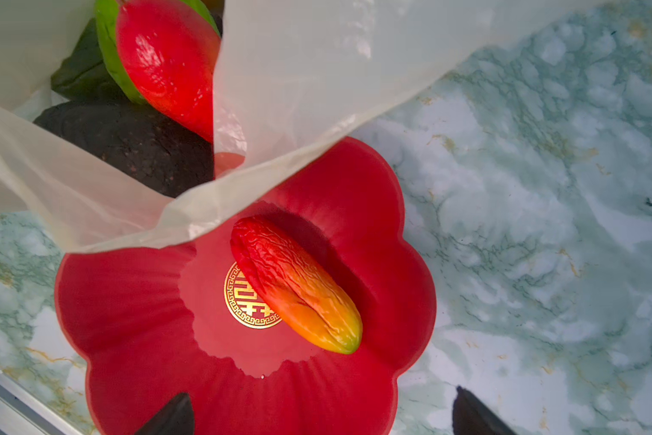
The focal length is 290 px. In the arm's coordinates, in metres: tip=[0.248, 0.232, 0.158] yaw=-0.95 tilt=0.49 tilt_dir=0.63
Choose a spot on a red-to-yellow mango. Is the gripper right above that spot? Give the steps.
Red-to-yellow mango: pixel (296, 287)
Spot straight below the gripper: (317, 326)
Offset right in the picture ≈ -0.014 m
Offset up in the picture ≈ 0.025 m
Picture right, in the arm's axes = (cos(yaw), sin(yaw)) = (cos(-0.95), sin(-0.95)) = (0.582, -0.813)
Picture up, in the arm's axes = (-sin(yaw), cos(yaw)) = (0.813, 0.582)
Move = offset right · picture right + offset up · picture up = -0.014 · (0.582, -0.813) + 0.025 · (0.813, 0.582) = (0.012, 0.026) m
Goal = tip + move = (0.248, 0.232) + (0.012, 0.026) = (0.260, 0.258) m
Distance to move = √(0.012² + 0.026²) = 0.029 m
Lined up (within 0.02 m)? 0.029 ≥ 0.02, so no
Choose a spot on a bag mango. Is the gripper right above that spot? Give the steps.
Bag mango: pixel (168, 60)
Spot straight below the gripper: (317, 326)
Offset right in the picture ≈ -0.066 m
Offset up in the picture ≈ 0.127 m
Picture right, in the arm's axes = (cos(yaw), sin(yaw)) = (cos(-0.95), sin(-0.95)) = (0.582, -0.813)
Picture up, in the arm's axes = (-sin(yaw), cos(yaw)) = (0.813, 0.582)
Move = offset right · picture right + offset up · picture up = -0.066 · (0.582, -0.813) + 0.127 · (0.813, 0.582) = (0.065, 0.128) m
Goal = tip + move = (0.248, 0.232) + (0.065, 0.128) = (0.313, 0.360) m
Distance to move = √(0.065² + 0.128²) = 0.144 m
Lined up (within 0.02 m)? 0.144 ≥ 0.02, so no
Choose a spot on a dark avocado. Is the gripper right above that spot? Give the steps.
Dark avocado: pixel (136, 144)
Spot straight below the gripper: (317, 326)
Offset right in the picture ≈ -0.096 m
Offset up in the picture ≈ 0.101 m
Picture right, in the arm's axes = (cos(yaw), sin(yaw)) = (cos(-0.95), sin(-0.95)) = (0.582, -0.813)
Picture up, in the arm's axes = (-sin(yaw), cos(yaw)) = (0.813, 0.582)
Move = offset right · picture right + offset up · picture up = -0.096 · (0.582, -0.813) + 0.101 · (0.813, 0.582) = (0.026, 0.137) m
Goal = tip + move = (0.248, 0.232) + (0.026, 0.137) = (0.274, 0.369) m
Distance to move = √(0.026² + 0.137²) = 0.139 m
Lined up (within 0.02 m)? 0.139 ≥ 0.02, so no
